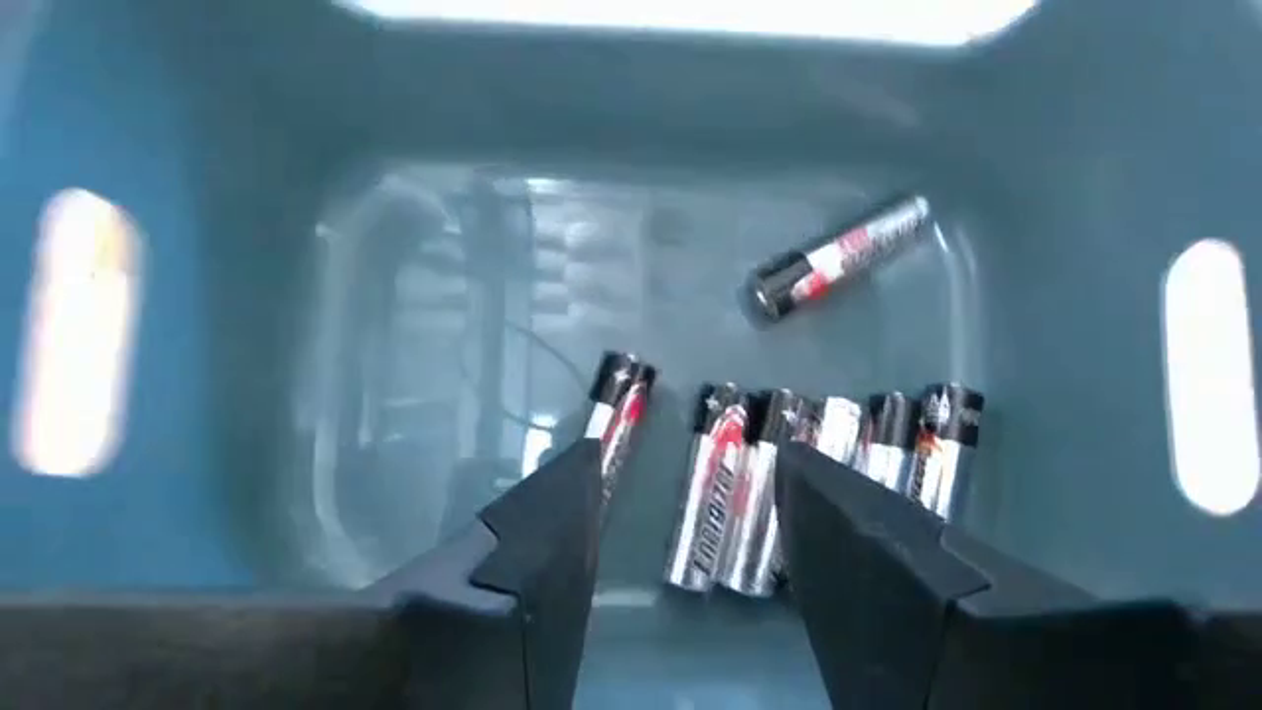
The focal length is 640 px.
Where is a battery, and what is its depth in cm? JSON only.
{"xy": [791, 283], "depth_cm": 16.2}
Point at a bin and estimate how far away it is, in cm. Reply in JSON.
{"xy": [444, 204], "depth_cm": 17.0}
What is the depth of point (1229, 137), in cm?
11.1
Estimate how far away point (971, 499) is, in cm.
16.3
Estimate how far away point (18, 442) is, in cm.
9.7
